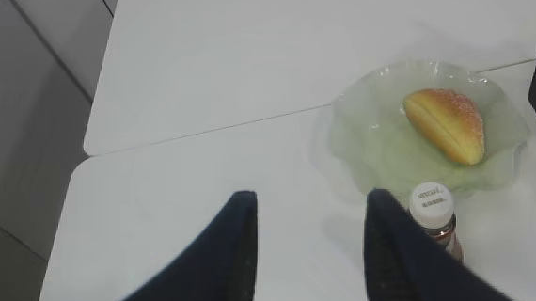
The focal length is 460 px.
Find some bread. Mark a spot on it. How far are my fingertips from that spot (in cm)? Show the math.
Where the fingertips would meet: at (310, 223), depth ≈ 12.0 cm
Bread: at (448, 118), depth ≈ 52.5 cm
Ahead = object depth - fingertip depth = 52.5 - 12.0 = 40.5 cm
Right of the fingertips ≈ 16.4 cm
Down from the fingertips ≈ -1.2 cm
Total distance = √(ahead² + right² + down²) = √(40.5² + 16.4² + (-1.2)²) = 43.7 cm
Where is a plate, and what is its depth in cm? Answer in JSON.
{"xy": [372, 135], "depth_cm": 58.8}
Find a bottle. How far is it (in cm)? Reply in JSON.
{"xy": [431, 200], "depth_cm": 34.1}
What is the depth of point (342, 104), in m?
0.585
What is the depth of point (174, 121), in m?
0.682
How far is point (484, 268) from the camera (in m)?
0.462
